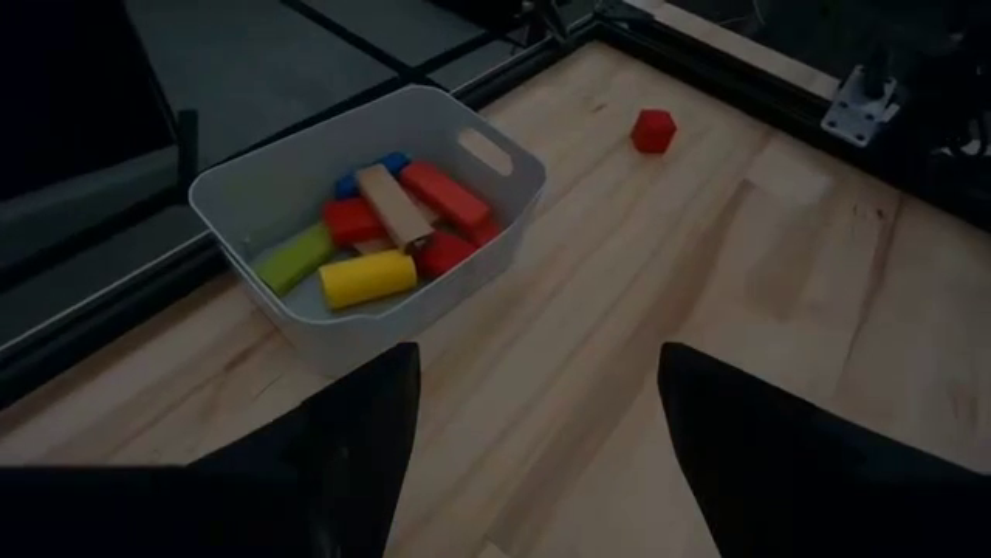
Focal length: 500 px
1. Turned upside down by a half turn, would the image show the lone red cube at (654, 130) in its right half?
no
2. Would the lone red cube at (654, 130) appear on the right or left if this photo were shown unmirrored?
right
